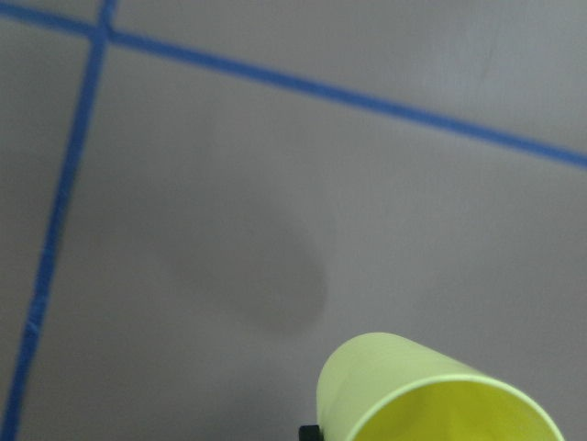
> Find the real distance, not the image one, between the surface at 76,83 and the surface at 35,303.
about 5 inches
> How far back from the lens is the surface at 518,224?
about 11 inches
> distance from camera to the surface at 582,31?
about 12 inches
> Camera distance of the surface at 302,98?
about 11 inches
> how far away is the surface at 582,31 from the surface at 271,168
about 10 inches
